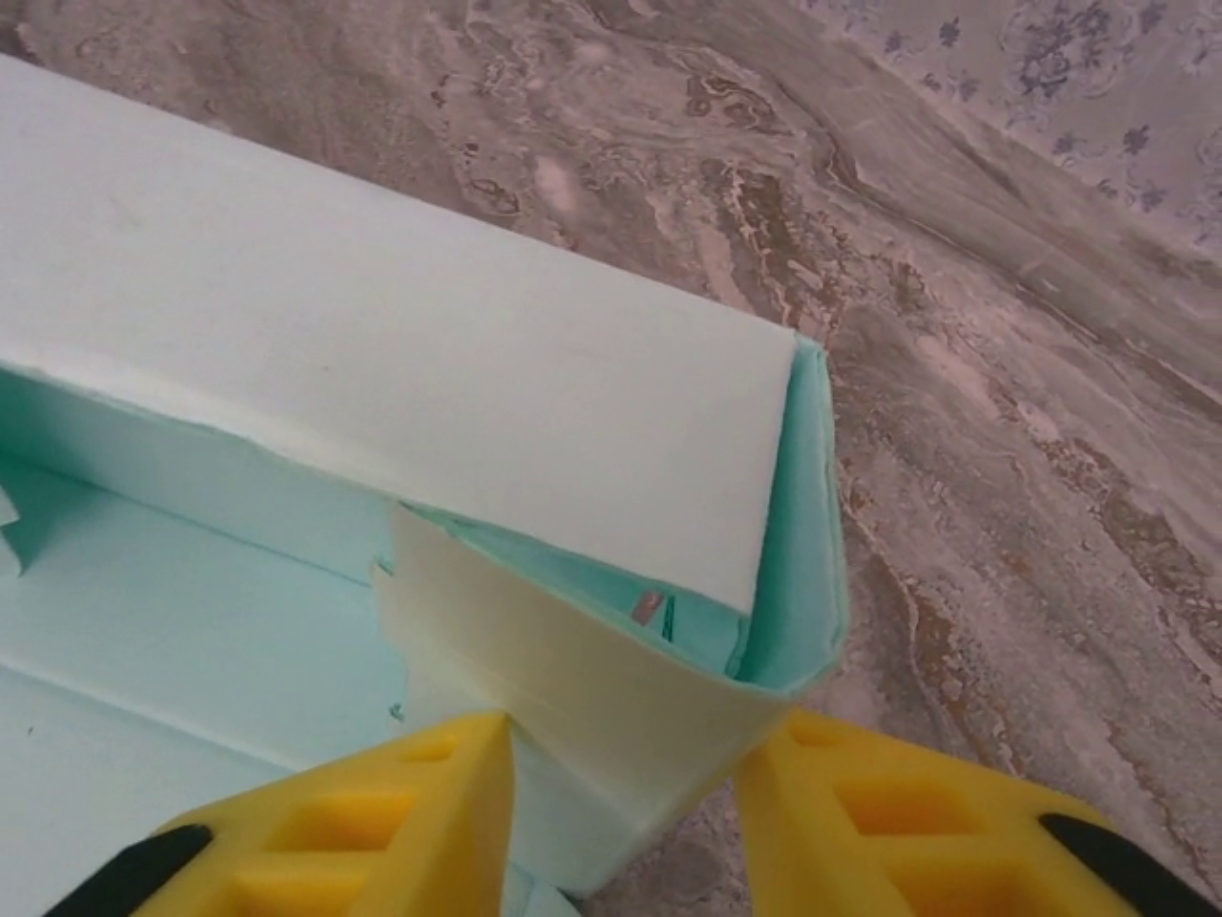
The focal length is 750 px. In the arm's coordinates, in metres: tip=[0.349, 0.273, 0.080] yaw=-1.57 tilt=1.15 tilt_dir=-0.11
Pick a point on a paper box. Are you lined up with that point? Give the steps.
Paper box: at (291, 381)
Going straight down, the gripper lands at: (621, 741)
Error right in the image ≈ -0.043 m
Error up in the image ≈ 0.024 m
Image right, in the arm's axes = (cos(yaw), sin(yaw)) = (cos(-1.57), sin(-1.57)) = (0.001, -1.000)
Image up, in the arm's axes = (-sin(yaw), cos(yaw)) = (1.000, 0.001)
Move = error right * image right + error up * image up = -0.043 * (0.001, -1.000) + 0.024 * (1.000, 0.001) = (0.024, 0.043) m
Target = tip + move = (0.349, 0.273) + (0.024, 0.043) = (0.373, 0.316) m
Length of the move = sqrt(0.024^2 + 0.043^2) = 0.049 m
Lined up (within 0.02 m)? 0.049 >= 0.02, so no
